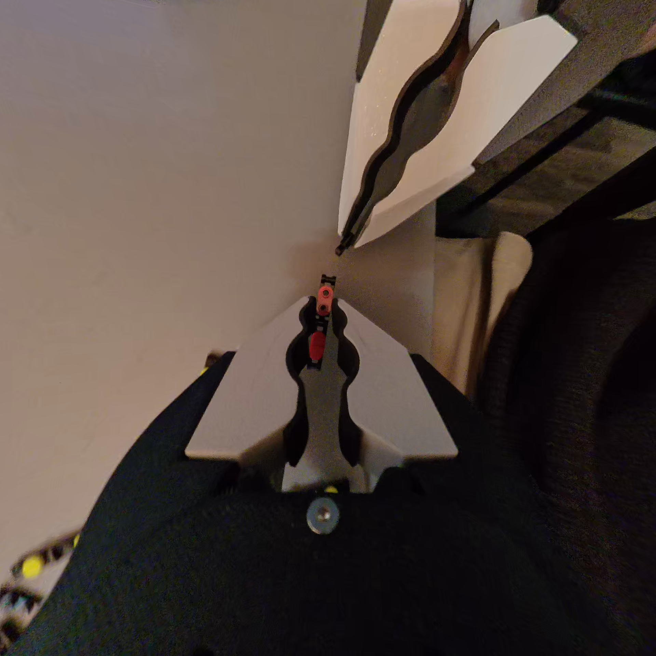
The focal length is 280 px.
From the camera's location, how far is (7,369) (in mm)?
147

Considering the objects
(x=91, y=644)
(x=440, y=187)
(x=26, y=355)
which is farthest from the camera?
(x=26, y=355)

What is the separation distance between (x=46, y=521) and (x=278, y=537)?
0.603ft

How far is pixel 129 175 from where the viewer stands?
0.161 m

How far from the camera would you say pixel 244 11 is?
0.578 feet

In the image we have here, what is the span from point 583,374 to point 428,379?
0.136 m

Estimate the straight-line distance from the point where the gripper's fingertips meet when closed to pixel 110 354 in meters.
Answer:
0.126

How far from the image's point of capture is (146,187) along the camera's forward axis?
0.532 ft

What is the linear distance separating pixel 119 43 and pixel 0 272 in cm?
14.9

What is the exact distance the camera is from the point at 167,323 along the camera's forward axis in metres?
0.160

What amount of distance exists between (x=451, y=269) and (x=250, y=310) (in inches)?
7.60

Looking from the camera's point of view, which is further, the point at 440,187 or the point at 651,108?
the point at 651,108

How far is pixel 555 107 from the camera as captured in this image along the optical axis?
9.4 centimetres

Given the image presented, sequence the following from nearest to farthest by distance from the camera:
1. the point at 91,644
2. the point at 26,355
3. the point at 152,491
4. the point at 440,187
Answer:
1. the point at 91,644
2. the point at 152,491
3. the point at 440,187
4. the point at 26,355

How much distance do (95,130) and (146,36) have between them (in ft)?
0.219

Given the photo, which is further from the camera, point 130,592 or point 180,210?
point 180,210

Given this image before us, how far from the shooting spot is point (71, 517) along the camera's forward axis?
0.484ft

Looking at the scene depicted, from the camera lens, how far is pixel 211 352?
163 mm

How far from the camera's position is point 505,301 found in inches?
8.56

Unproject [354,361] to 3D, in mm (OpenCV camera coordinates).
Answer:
(9, 12, 98)

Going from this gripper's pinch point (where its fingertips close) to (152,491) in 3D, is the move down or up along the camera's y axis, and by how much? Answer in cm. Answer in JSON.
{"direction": "down", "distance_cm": 4.8}

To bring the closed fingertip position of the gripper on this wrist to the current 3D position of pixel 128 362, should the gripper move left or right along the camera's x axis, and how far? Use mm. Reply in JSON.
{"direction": "left", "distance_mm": 113}

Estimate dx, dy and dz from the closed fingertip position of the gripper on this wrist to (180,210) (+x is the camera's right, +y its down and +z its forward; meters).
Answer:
(-0.088, -0.056, 0.012)

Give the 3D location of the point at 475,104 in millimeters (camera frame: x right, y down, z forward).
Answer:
(55, -83, 102)

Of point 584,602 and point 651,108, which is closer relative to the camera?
point 584,602

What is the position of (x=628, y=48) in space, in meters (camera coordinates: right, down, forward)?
(0.091, -0.084, 0.083)

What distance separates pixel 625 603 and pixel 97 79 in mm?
406
